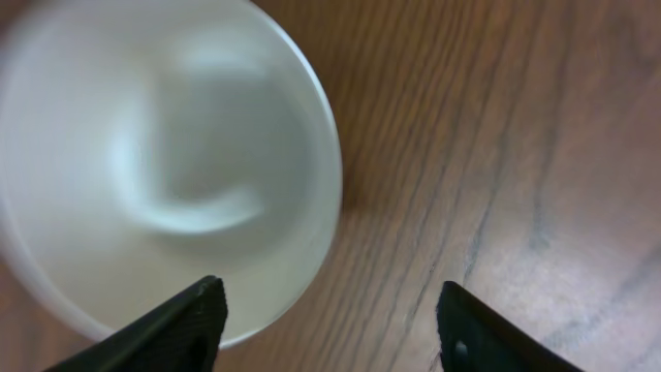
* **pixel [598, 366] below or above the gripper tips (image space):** below
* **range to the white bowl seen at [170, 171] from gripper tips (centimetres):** 9.6
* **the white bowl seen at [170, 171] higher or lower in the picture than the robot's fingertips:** higher
